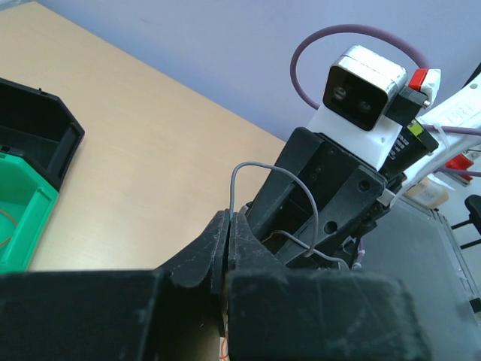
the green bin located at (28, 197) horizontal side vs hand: left
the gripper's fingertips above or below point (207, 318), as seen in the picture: above
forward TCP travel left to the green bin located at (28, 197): 129mm
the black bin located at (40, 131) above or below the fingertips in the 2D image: above
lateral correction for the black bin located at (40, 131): left
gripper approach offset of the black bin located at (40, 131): 249mm
